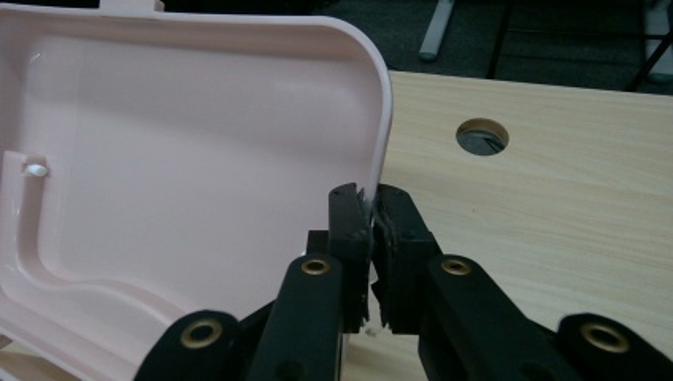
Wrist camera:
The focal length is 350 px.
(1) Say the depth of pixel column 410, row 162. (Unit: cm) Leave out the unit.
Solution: 33.8
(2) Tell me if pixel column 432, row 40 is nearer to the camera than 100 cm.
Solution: no
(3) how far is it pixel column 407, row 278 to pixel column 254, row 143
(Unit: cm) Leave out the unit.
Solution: 12.2
